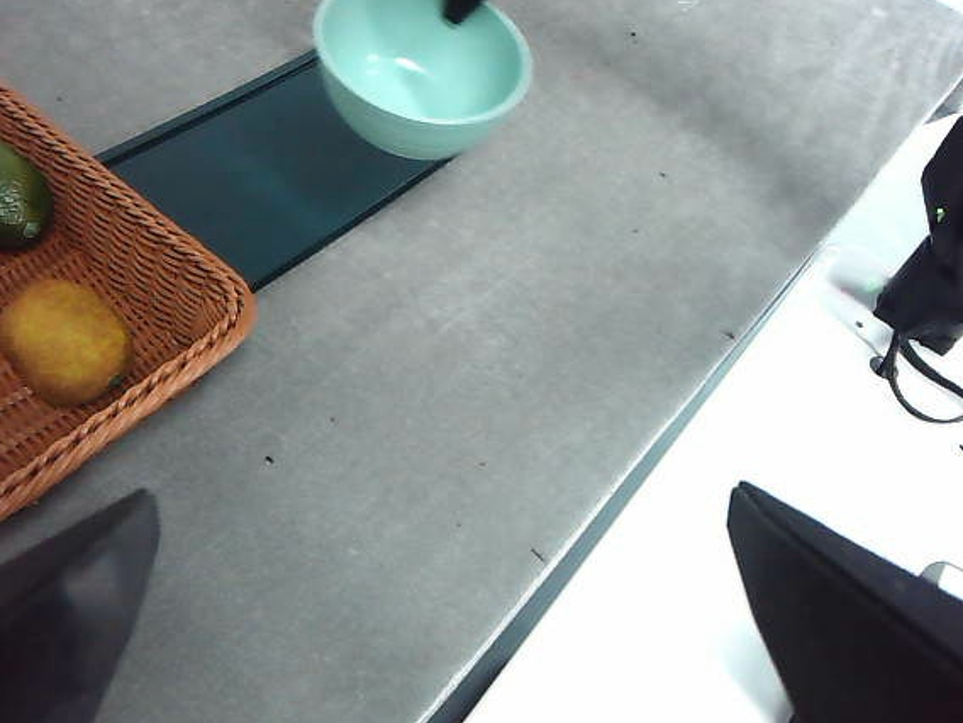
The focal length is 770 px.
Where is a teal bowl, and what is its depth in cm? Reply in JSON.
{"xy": [421, 84], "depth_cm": 55.5}
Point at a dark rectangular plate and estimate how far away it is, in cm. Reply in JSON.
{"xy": [258, 168], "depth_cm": 56.6}
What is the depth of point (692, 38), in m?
0.753
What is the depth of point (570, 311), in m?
0.527
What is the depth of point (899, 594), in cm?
8.5
